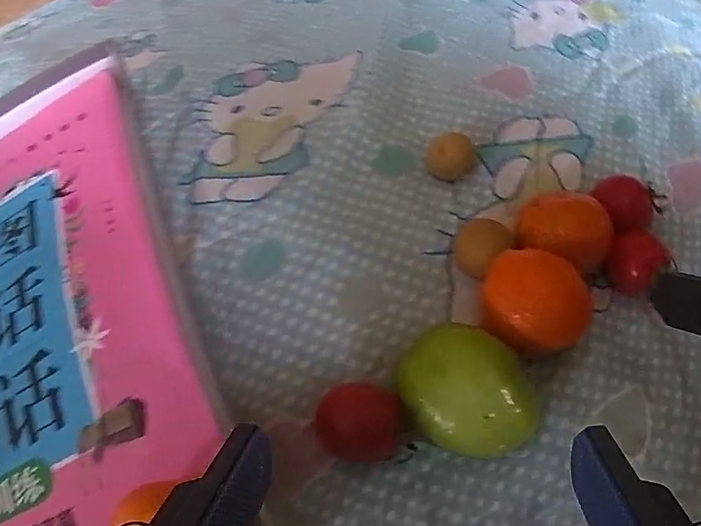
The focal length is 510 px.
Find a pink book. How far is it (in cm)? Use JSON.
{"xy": [24, 365], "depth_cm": 17.6}
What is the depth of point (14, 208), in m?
0.21
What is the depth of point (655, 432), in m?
0.18
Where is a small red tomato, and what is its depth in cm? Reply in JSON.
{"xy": [360, 417], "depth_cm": 17.0}
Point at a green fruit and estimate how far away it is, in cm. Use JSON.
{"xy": [466, 391], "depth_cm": 16.6}
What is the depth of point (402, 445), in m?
0.18
